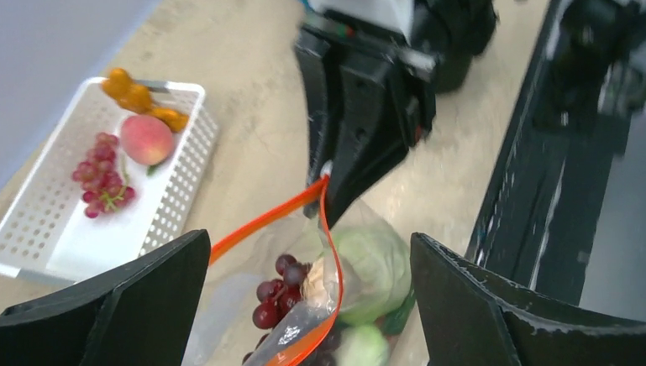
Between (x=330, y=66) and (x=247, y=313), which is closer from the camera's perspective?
(x=330, y=66)

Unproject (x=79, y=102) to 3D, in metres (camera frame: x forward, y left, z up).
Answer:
(0.546, 0.369, 0.122)

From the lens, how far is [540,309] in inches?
2.94

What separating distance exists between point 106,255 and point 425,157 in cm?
46.8

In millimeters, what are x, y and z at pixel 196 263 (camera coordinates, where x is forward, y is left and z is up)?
(134, 47, -29)

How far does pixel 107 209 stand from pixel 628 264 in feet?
2.16

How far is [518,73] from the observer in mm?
532

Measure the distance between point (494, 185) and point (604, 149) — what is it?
146 millimetres

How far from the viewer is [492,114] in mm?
511

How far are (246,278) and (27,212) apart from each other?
0.31 metres

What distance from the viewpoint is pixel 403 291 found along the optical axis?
0.33 m

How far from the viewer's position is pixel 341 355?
33.8 centimetres

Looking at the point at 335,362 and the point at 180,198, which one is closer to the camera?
the point at 335,362

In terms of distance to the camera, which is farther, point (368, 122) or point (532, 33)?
point (532, 33)

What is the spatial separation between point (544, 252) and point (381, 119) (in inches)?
13.50

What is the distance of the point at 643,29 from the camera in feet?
1.27

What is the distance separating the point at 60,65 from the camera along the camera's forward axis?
63.0cm

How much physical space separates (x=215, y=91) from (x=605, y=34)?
0.54 metres

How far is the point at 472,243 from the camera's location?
1.452ft

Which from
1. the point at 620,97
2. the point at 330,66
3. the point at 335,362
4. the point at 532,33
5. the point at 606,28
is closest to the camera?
the point at 330,66

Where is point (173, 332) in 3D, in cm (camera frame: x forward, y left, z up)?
(11.4, 4.7, -4.7)

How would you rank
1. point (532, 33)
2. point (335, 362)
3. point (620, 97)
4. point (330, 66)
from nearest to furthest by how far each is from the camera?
point (330, 66), point (335, 362), point (620, 97), point (532, 33)

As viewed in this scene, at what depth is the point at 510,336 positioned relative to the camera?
69 millimetres
